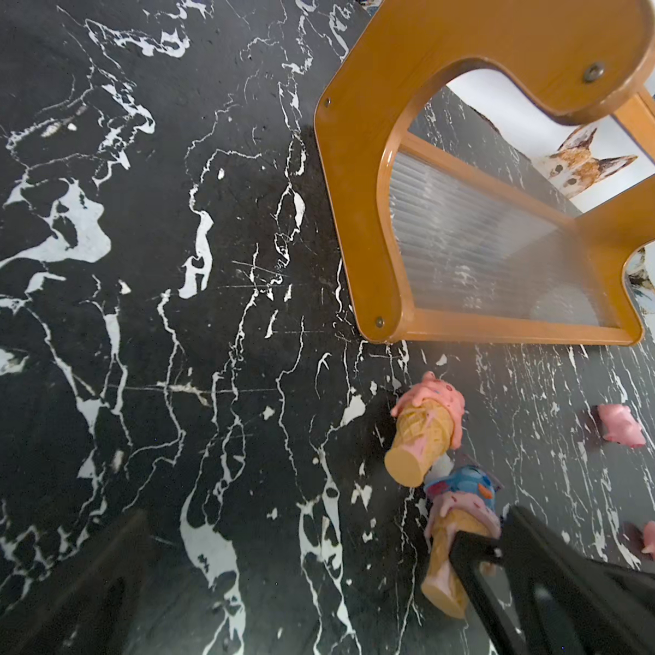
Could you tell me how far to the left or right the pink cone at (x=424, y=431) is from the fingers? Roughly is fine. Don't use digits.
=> Right by five centimetres
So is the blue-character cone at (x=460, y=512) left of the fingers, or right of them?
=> Right
